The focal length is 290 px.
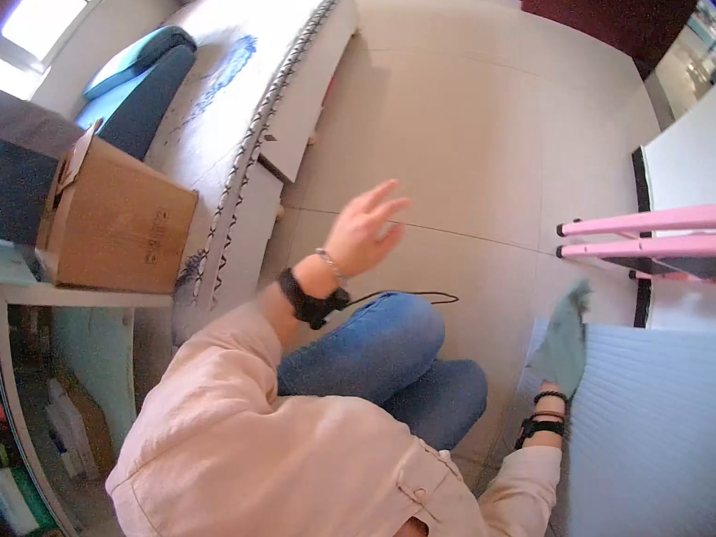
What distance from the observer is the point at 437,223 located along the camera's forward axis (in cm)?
91.5

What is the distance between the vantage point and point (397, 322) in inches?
19.40

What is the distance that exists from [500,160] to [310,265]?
786 millimetres

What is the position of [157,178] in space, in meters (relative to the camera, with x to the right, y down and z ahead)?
(-0.374, -0.168, 0.412)

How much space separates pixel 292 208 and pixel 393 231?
552 millimetres

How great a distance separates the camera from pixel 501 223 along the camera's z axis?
2.661 ft

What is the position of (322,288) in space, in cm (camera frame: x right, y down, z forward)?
(-4.5, 2.5, 35.4)

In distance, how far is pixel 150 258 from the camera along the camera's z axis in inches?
16.76

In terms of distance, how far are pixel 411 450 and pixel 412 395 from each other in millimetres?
254

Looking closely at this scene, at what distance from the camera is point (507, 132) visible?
79.6 cm

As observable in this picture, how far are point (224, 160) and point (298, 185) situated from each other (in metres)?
0.357

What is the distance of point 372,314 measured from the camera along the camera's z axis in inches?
19.51

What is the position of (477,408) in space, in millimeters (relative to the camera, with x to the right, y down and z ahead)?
(246, 288, 499)

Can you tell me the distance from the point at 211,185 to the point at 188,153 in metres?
0.142

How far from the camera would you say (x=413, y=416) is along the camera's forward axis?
18.87 inches

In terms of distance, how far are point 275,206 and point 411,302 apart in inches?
21.85

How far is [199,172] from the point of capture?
53.7 cm

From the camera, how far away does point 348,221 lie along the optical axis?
364 millimetres
